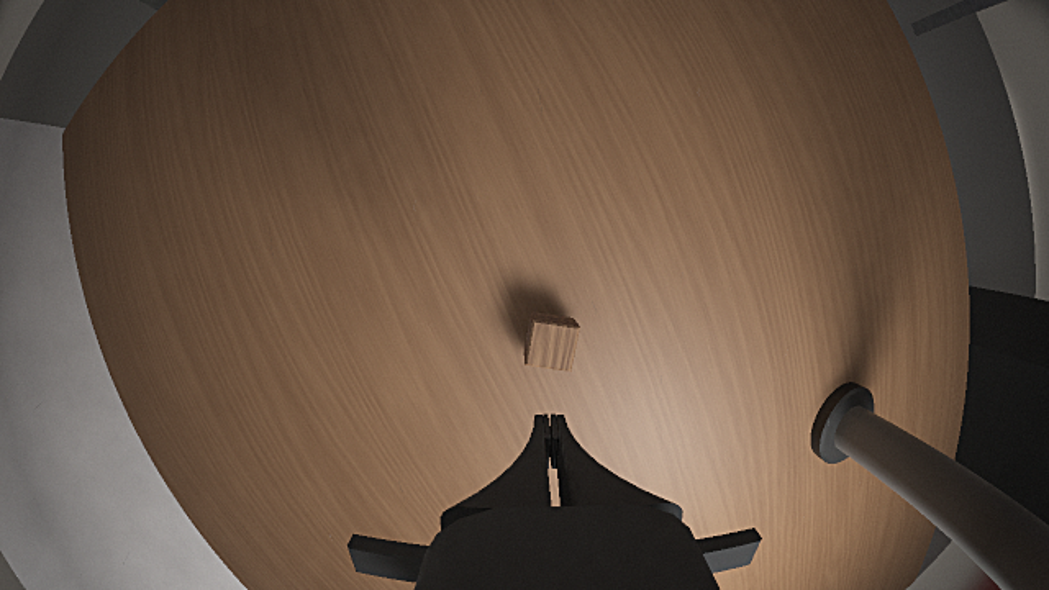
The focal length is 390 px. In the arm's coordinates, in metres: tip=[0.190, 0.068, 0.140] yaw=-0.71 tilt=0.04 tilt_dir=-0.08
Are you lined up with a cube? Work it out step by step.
Cube: at (551, 341)
Going straight down, the gripper lands at: (537, 363)
Gap right in the image ≈ 0.010 m
Gap up in the image ≈ 0.015 m
Image right, in the arm's axes = (cos(yaw), sin(yaw)) = (cos(-0.71), sin(-0.71)) = (0.758, -0.652)
Image up, in the arm's axes = (-sin(yaw), cos(yaw)) = (0.652, 0.758)
Move = gap right * image right + gap up * image up = 0.010 * (0.758, -0.652) + 0.015 * (0.652, 0.758) = (0.017, 0.005) m
New position = tip + move = (0.190, 0.068) + (0.017, 0.005) = (0.207, 0.073) m
Distance to move = sqrt(0.017^2 + 0.005^2) = 0.018 m
Lined up (within 0.02 m)? 0.018 < 0.02, so yes
